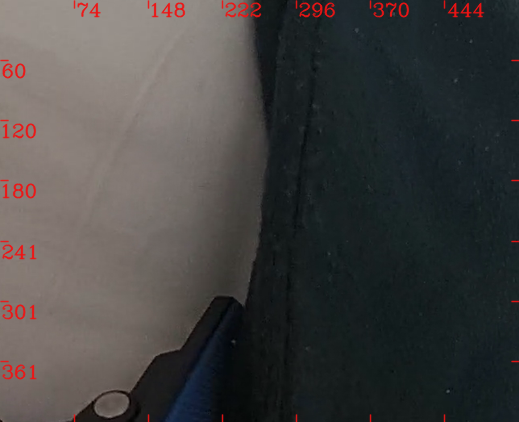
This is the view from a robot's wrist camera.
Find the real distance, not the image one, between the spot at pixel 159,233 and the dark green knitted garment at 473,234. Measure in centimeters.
8.4 cm
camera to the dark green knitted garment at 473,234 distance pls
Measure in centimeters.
12.7 cm
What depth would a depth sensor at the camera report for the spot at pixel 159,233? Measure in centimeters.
9.8 cm
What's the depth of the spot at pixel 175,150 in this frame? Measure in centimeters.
10.4 cm
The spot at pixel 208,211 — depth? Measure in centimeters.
10.5 cm
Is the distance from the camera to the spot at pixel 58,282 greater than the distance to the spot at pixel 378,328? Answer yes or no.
No
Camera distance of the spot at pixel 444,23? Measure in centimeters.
14.2 cm
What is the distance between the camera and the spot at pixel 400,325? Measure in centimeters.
11.3 cm
